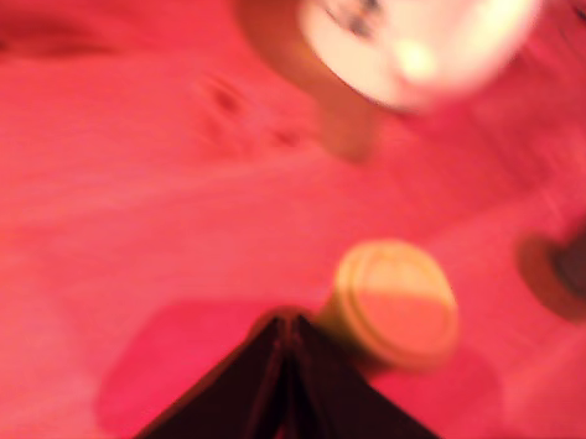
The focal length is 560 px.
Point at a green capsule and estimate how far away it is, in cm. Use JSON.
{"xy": [394, 306], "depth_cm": 11.7}
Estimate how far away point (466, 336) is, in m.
0.171
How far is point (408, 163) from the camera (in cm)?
20.9
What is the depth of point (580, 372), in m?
0.183
